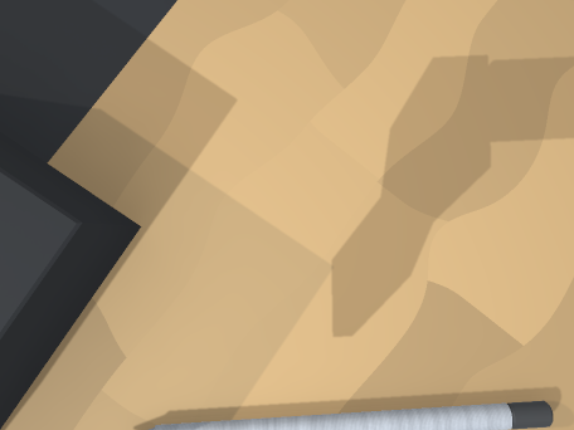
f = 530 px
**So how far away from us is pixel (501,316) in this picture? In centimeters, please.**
about 17.8 centimeters

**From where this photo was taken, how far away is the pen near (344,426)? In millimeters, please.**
about 169 millimeters

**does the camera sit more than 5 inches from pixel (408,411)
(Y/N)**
Y

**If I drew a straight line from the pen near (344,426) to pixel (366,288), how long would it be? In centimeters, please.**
about 4.5 centimeters

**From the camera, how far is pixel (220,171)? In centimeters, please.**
about 18.2 centimeters

